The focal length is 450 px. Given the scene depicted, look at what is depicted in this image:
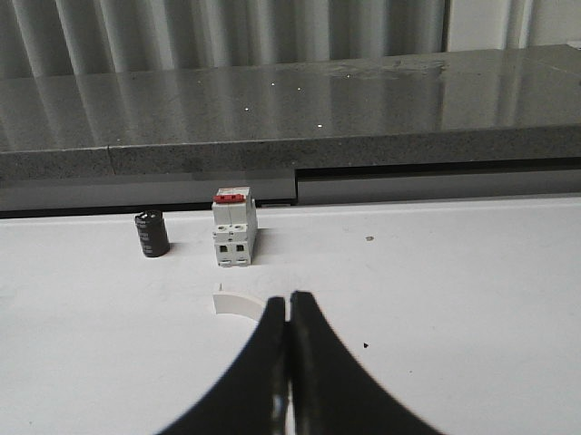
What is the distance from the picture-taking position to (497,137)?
0.524 metres

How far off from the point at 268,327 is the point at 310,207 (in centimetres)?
49.1

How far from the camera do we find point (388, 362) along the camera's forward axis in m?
0.344

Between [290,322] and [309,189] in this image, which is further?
[309,189]

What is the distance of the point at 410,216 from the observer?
0.547 m

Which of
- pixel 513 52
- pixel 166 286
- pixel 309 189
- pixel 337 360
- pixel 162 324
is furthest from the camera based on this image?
pixel 513 52

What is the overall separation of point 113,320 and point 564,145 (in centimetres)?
52.4

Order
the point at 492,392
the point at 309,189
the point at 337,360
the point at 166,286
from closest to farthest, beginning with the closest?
1. the point at 337,360
2. the point at 492,392
3. the point at 166,286
4. the point at 309,189

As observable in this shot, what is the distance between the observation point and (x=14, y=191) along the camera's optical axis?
616 millimetres

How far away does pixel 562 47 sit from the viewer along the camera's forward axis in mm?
976

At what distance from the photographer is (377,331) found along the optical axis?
1.231 ft

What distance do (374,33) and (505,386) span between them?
86.8cm

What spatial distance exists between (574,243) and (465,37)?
67.9 cm

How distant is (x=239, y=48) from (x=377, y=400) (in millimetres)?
1086

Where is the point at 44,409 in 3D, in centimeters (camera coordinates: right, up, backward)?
(-17.6, -14.7, -32.7)

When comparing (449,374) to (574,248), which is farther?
(574,248)

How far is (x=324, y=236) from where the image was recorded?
0.517 meters

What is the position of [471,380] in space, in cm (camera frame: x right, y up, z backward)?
(13.2, -12.5, -32.4)

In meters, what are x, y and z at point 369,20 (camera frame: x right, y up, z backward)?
(0.185, 0.419, -1.010)

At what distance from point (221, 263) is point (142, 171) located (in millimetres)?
172

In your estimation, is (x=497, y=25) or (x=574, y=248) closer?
(x=574, y=248)

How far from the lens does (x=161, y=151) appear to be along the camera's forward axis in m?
0.542

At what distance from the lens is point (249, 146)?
53.6 cm
